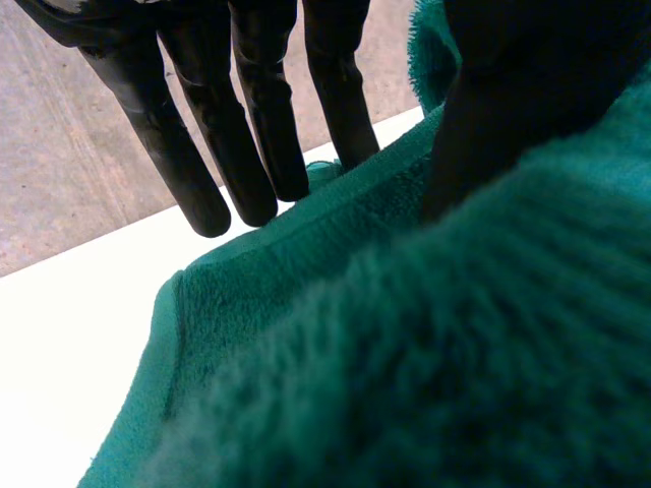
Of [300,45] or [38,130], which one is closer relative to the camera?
[38,130]

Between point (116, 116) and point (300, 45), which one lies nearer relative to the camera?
point (116, 116)

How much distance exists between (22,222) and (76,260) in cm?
10.7

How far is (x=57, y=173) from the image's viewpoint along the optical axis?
1.569 ft

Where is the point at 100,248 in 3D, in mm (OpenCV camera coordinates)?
(-255, 1, 447)

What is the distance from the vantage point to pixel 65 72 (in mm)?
470

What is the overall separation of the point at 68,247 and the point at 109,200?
0.076m

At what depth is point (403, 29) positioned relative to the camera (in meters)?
0.779

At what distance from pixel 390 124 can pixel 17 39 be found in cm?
54.5

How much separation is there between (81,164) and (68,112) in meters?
0.062

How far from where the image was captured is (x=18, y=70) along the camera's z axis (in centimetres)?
44.6

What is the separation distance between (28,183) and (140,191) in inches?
4.80

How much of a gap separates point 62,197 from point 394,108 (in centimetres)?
59.0

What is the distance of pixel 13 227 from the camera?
1.508 feet

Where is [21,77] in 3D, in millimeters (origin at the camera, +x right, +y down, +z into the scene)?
(-344, -192, 448)

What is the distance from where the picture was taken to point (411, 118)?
75.4 centimetres

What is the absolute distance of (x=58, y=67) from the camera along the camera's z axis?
466mm

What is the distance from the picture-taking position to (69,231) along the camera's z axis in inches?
19.37

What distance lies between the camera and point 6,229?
1.496 ft

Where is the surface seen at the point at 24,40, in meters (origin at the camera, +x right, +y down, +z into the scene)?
(-0.339, -0.233, 0.446)
